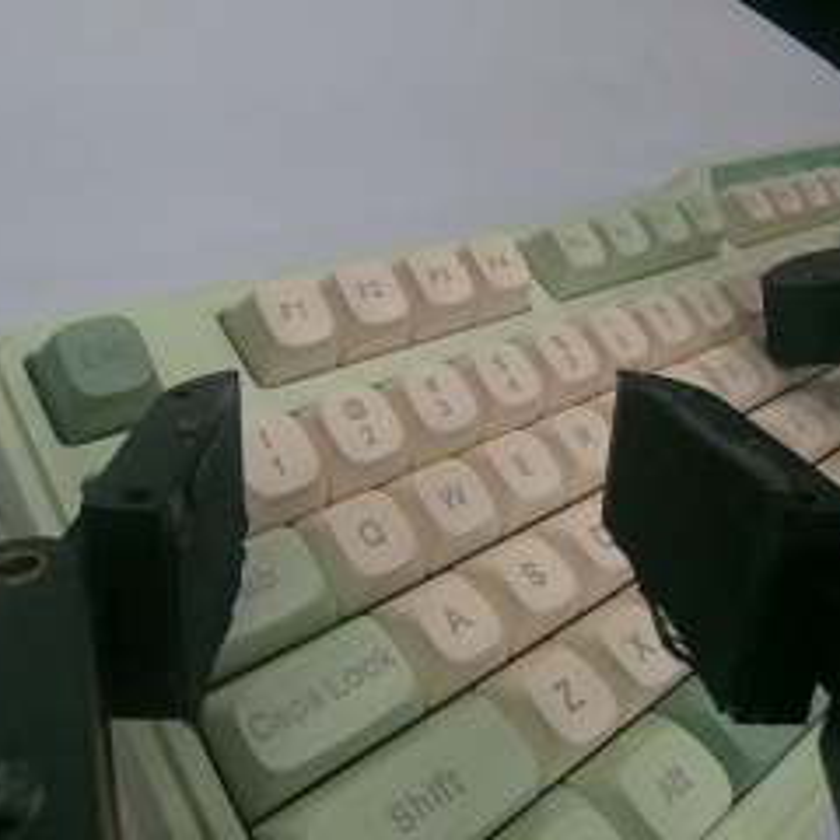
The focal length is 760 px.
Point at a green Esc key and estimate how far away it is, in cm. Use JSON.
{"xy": [96, 376], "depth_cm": 12.4}
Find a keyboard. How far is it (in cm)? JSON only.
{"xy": [456, 698], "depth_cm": 11.9}
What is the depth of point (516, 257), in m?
0.180
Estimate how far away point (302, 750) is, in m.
0.103
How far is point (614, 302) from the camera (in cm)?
19.5
